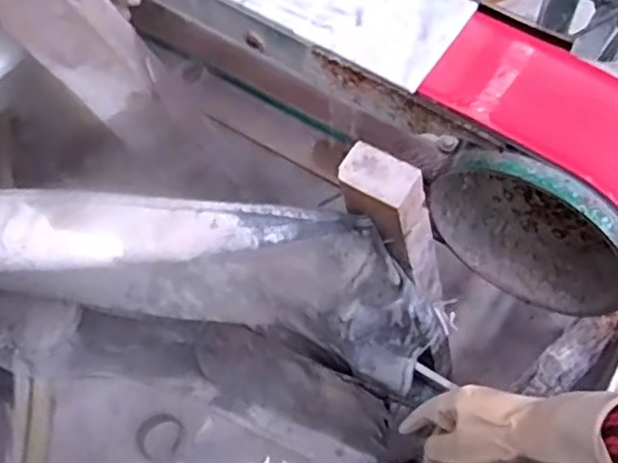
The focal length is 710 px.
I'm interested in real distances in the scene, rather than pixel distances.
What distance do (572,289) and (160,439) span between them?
800 millimetres

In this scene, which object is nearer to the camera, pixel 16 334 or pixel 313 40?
pixel 313 40

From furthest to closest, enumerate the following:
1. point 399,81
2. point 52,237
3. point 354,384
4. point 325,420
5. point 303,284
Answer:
point 325,420 → point 354,384 → point 303,284 → point 52,237 → point 399,81

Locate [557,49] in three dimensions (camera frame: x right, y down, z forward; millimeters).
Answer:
(272, -200, 746)

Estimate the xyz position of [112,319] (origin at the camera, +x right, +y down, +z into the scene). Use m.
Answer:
(-0.345, 0.156, 1.326)

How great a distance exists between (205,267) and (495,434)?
19.65 inches

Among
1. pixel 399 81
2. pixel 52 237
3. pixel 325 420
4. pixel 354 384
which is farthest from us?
pixel 325 420

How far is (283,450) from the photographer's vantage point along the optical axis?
4.351ft

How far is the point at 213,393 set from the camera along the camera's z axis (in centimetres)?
135.6

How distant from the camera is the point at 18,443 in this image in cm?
133.6

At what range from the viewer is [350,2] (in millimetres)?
787

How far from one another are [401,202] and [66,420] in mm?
956

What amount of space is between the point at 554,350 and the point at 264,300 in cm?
42.3

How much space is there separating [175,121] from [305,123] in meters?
0.200

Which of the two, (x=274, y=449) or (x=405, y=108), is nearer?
(x=405, y=108)

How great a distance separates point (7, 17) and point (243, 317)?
1.872ft

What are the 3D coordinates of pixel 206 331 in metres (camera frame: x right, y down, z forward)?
(-0.170, 0.170, 1.239)

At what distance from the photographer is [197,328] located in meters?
1.260

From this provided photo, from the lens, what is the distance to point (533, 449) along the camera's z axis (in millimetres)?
507

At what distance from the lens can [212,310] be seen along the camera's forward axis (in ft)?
3.675

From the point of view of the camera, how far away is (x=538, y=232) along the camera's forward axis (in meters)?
0.905

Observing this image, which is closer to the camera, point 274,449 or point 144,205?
point 144,205

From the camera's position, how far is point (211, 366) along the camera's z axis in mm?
1336
